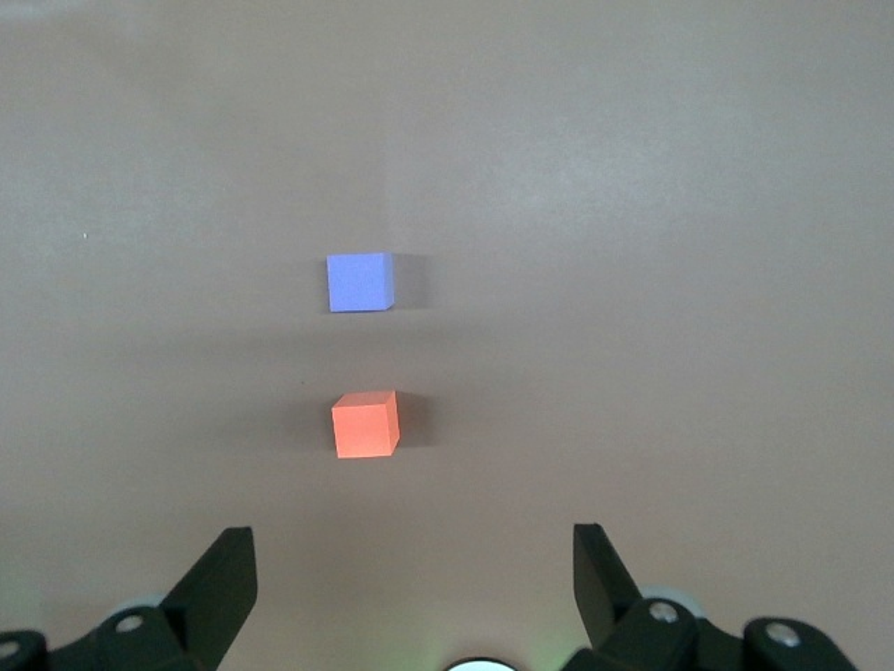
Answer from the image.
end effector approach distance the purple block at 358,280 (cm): 42.2
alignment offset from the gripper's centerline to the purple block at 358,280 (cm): left by 8.3, up by 7.2
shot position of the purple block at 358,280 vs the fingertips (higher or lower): higher
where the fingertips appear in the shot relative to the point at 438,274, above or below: below
